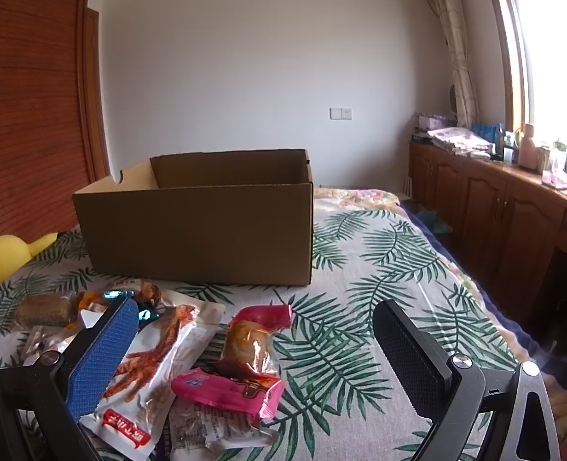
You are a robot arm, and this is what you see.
Please tell me the depth of the point at 269,337 as seen from the camera. I need it in m.
approximately 0.225 m

I'd like the distance from the camera to the point at 141,374. I need it in m.
approximately 0.180 m

Check the photo: how much farther is the point at 190,44 than the point at 19,278? I need it in m.
approximately 1.419 m

Is the point at 297,253 at a shallower depth than the point at 73,65?
yes

Tell me the distance from the viewpoint to the point at 227,300. I need it in m.
approximately 0.303 m

Now find how far the point at 190,44 is from the point at 297,253. I need it in m.
approximately 2.129 m

